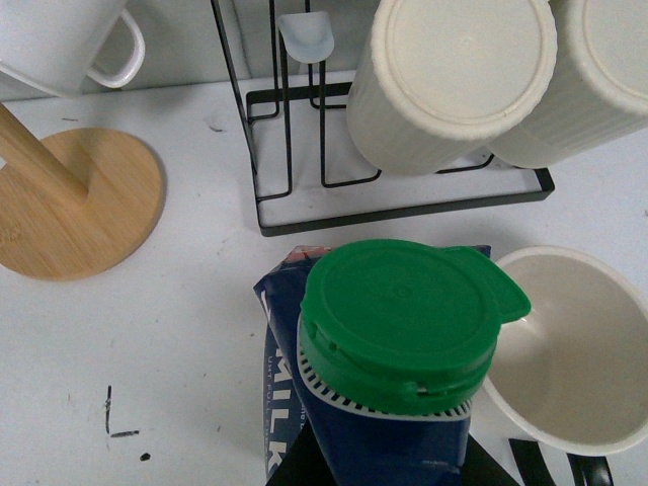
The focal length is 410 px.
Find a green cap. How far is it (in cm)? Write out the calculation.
Position in the image: (403, 318)
Endpoints: (302, 317), (497, 337)
Apparent size = sqrt((497 - 302)**2 + (337 - 317)**2) = 196 px
Physical size ~ 3.0 cm
Depth = focal length * physical size / apparent size = 410 * 3.0 / 196 = 6.3 cm
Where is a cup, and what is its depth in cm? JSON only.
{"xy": [565, 385], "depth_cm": 23.4}
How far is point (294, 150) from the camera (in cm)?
32.1
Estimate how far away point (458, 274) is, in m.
0.070
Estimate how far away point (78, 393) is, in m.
0.247
